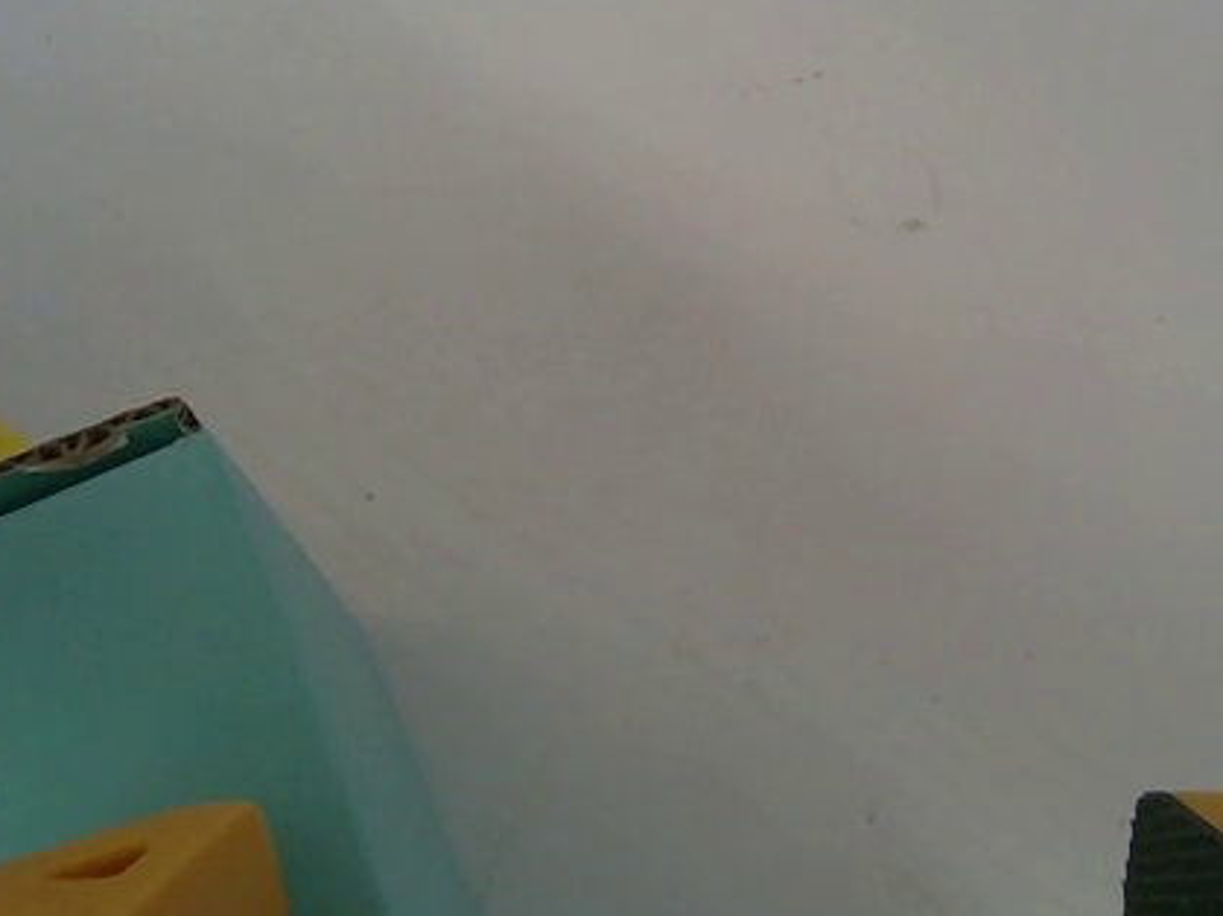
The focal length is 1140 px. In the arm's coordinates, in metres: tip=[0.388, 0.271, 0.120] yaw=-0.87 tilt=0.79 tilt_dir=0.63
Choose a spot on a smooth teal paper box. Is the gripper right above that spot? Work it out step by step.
Smooth teal paper box: pixel (83, 637)
Where the gripper would land: (686, 840)
Gap right in the image: about -0.058 m
Gap up in the image: about 0.020 m
Image right, in the arm's axes = (cos(yaw), sin(yaw)) = (cos(-0.87), sin(-0.87)) = (0.645, -0.764)
Image up, in the arm's axes = (-sin(yaw), cos(yaw)) = (0.764, 0.645)
Move = gap right * image right + gap up * image up = -0.058 * (0.645, -0.764) + 0.020 * (0.764, 0.645) = (-0.022, 0.057) m
Goal = tip + move = (0.388, 0.271) + (-0.022, 0.057) = (0.366, 0.328) m
Distance to move = sqrt((-0.022)^2 + 0.057^2) = 0.061 m
Lined up (within 0.02 m)? 0.061 >= 0.02, so no
